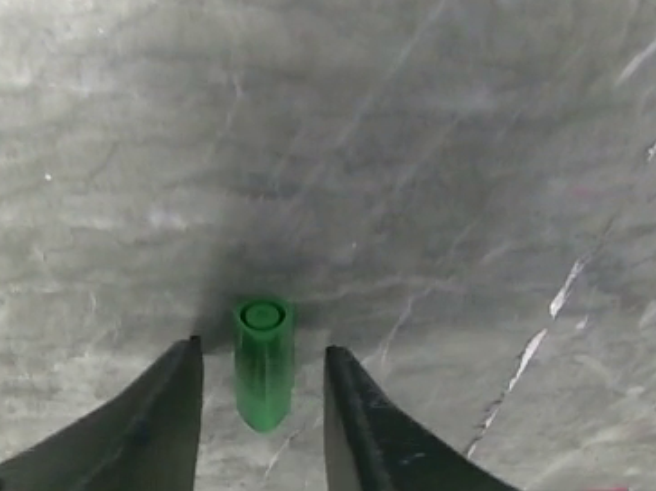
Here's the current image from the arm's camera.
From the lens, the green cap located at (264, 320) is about 14 cm away.
